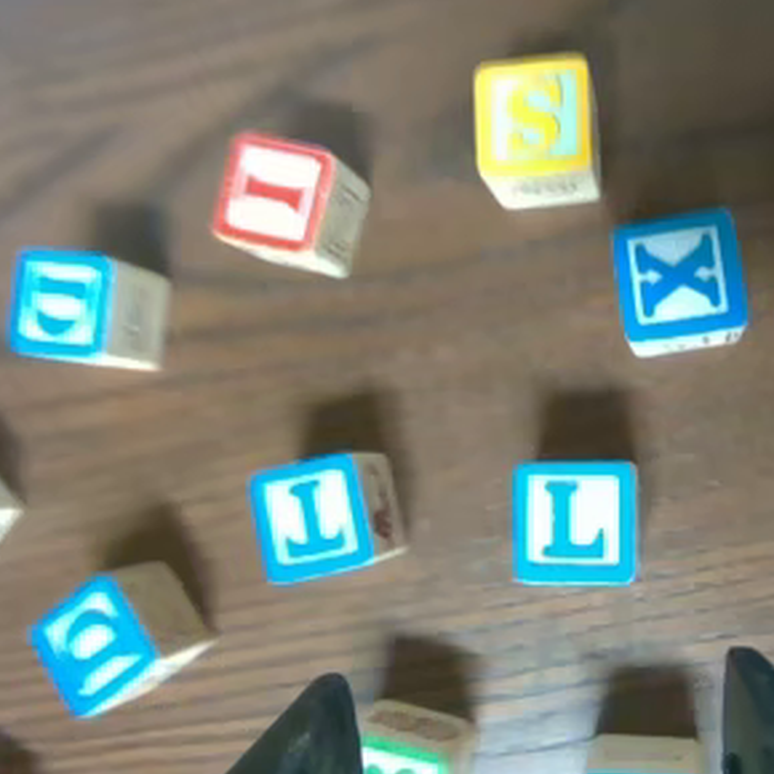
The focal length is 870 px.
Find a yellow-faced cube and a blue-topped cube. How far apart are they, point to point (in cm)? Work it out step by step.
Yellow-faced cube: pixel (537, 150), depth ≈ 22.4 cm
Blue-topped cube: pixel (673, 252), depth ≈ 21.6 cm
Gap in the image plane ≈ 4.4 cm
Depth gap = 22.4 - 21.6 = 0.8 cm
Distance = sqrt(gap in the image plane^2 + depth gap^2) = sqrt(4.4^2 + 0.8^2) = 4.5 cm
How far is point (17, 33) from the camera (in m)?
0.291
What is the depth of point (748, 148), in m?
0.244
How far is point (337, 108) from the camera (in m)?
0.268
